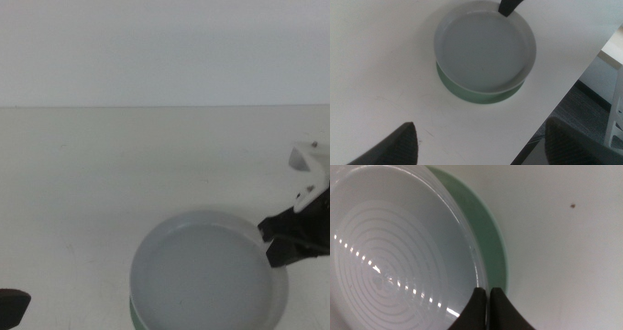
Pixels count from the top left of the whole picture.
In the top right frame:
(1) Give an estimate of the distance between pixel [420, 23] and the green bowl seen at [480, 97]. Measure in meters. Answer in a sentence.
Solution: A string stretched from pixel [420, 23] to the green bowl seen at [480, 97] would measure 0.225 m.
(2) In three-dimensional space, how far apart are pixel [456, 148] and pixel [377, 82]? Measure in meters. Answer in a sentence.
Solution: The distance separating pixel [456, 148] and pixel [377, 82] is roughly 0.198 m.
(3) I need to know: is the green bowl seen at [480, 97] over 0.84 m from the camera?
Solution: nope
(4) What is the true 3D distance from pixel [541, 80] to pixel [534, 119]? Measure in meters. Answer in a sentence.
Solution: Going straight from pixel [541, 80] to pixel [534, 119] covers 0.084 m.
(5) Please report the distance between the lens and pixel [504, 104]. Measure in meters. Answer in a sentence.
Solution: The photo places pixel [504, 104] at a depth of 0.398 m.
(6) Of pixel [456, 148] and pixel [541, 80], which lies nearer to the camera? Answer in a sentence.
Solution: Comparing pixel [456, 148] with pixel [541, 80], the nearer to the camera is pixel [456, 148].
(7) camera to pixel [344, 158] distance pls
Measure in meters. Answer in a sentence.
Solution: From the viewpoint of this photo, pixel [344, 158] is 0.345 m away.
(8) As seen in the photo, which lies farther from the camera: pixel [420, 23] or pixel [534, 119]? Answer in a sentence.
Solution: When pixel [420, 23] and pixel [534, 119] are compared by camera distance, the farther is pixel [420, 23].
